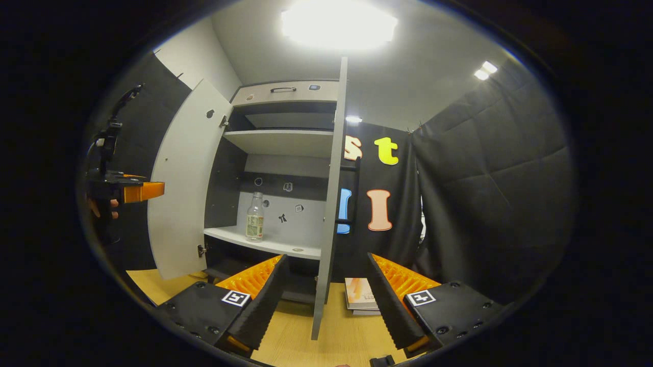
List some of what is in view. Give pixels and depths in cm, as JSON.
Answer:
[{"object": "bottle", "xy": [255, 218], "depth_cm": 50.1}]

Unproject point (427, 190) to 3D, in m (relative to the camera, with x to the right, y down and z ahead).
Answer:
(0.697, 0.023, 0.976)

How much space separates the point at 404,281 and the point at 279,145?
0.700 meters

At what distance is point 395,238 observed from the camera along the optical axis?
963 millimetres

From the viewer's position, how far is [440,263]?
0.683 m

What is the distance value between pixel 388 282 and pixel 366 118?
1559 mm

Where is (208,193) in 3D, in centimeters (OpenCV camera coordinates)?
(-46.3, 2.7, 51.7)

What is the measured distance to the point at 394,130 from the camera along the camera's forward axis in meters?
1.286

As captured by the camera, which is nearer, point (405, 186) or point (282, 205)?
point (282, 205)

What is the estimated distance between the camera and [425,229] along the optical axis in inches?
38.43

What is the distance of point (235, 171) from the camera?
2.317 ft

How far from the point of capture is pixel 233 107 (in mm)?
579

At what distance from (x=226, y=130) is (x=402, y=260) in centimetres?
132.8

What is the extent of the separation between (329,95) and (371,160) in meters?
0.681

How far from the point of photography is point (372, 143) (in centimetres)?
118.5

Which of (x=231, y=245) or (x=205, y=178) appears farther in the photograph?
(x=231, y=245)

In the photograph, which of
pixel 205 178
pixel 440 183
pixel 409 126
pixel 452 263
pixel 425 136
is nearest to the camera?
pixel 205 178

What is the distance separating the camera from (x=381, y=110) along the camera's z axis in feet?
4.233
